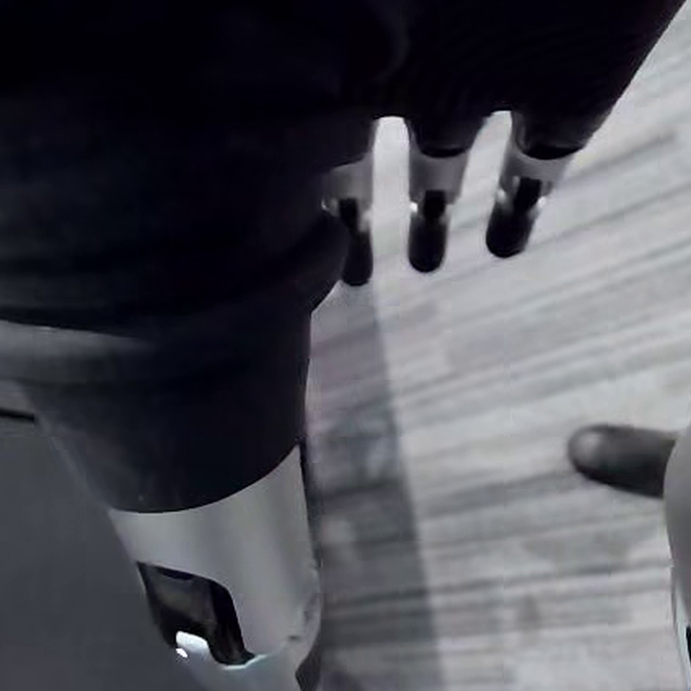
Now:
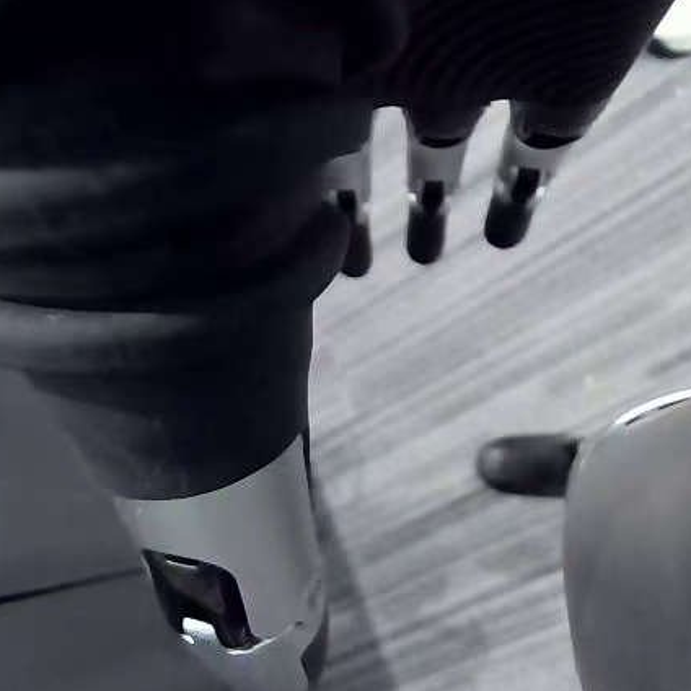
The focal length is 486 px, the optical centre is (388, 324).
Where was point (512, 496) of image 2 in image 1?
[601, 485]
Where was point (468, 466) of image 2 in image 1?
[559, 446]
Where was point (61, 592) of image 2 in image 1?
hidden
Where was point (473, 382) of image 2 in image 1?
[582, 362]
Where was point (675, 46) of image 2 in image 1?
out of view
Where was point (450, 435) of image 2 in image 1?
[546, 412]
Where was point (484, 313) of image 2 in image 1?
[609, 294]
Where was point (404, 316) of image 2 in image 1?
[520, 283]
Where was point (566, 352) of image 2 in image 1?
out of view
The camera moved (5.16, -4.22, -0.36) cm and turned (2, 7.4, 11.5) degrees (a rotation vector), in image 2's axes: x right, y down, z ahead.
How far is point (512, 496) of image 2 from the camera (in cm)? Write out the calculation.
Same point in image 1: (601, 485)
Lens distortion: small
Without the rotation = (601, 485) rotated by (-2, -7.4, -11.5) degrees = (560, 457)
Shift in x = 560 - 512 = 48 px
Pixels from centre = 560 - 388 = 172 px
Depth = (focal length * move right - pixels from centre * move ahead) / shift = (486 * 5.16 - 172 * (-0.36)) / 48 = (2507.76 - (-61.92)) / 48 = 2569.68 / 48 = 53.5 cm
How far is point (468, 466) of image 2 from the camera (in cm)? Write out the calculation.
Same point in image 1: (559, 446)
Lens distortion: small
Without the rotation = (559, 446) rotated by (-2, -7.4, -11.5) degrees = (514, 430)
Shift in x = 514 - 468 = 46 px
Pixels from centre = 514 - 388 = 126 px
Depth = (focal length * move right - pixels from centre * move ahead) / shift = (486 * 5.16 - 126 * (-0.36)) / 46 = (2507.76 - (-45.36)) / 46 = 2553.12 / 46 = 55.5 cm
